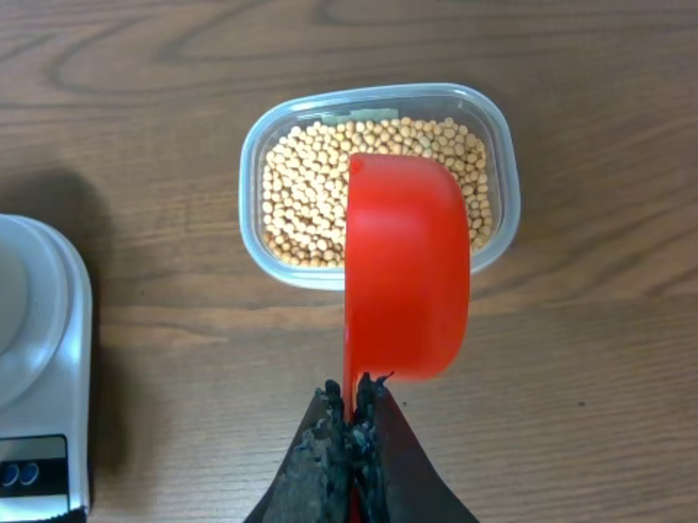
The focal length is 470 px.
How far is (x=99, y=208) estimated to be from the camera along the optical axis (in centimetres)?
36.7

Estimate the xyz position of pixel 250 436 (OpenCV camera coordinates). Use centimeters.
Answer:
(-6.7, 11.9, 31.9)

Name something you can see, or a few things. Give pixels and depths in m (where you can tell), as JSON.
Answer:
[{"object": "wooden counter", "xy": [634, 365], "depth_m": 0.306}, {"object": "clear plastic tub", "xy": [506, 175]}, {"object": "red scoop", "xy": [409, 276]}]

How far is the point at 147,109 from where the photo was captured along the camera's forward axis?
1.259 ft

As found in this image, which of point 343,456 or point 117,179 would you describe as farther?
point 117,179

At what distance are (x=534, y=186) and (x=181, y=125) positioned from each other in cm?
27.7

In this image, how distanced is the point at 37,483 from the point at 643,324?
414mm

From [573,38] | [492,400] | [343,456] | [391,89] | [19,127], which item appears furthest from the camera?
[19,127]

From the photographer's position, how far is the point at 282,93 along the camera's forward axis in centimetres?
37.6

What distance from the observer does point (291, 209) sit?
28.6cm

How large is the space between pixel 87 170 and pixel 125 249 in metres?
0.078

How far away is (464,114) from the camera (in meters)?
0.290

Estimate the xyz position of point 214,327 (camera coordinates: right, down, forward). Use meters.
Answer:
(-0.097, 0.048, 0.338)

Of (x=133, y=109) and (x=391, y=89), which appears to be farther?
(x=133, y=109)

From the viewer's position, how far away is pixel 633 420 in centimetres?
29.9

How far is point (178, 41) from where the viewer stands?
1.302 feet

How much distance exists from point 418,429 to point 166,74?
34.2cm

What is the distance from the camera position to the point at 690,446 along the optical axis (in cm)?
29.3
